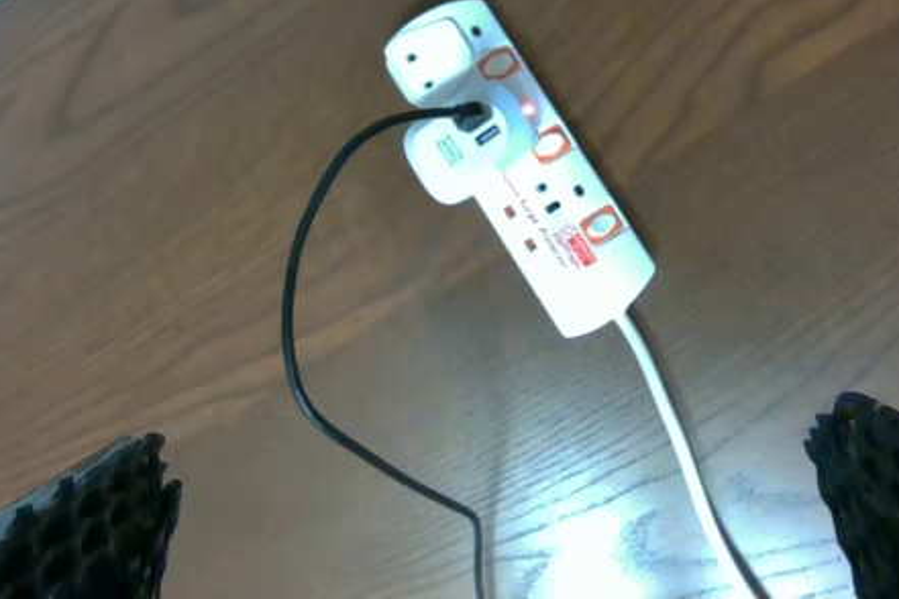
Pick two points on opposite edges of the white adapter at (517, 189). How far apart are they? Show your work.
True span: about 20.4 cm
Edges: (408, 25), (607, 323)
Span in pixels = sqrt((607 - 408)^2 + (323 - 25)^2) = 358 px
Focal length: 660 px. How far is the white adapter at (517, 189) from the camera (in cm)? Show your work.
Distance from the camera = focal length * true span / span in pixels = 660 * 20.4 / 358 = 37.6 cm
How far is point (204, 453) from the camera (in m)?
0.47
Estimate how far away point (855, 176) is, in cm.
36.1
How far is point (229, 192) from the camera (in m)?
0.45
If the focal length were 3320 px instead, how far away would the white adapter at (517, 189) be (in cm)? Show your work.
Distance from the camera = focal length * true span / span in pixels = 3320 * 20.4 / 358 = 189.2 cm
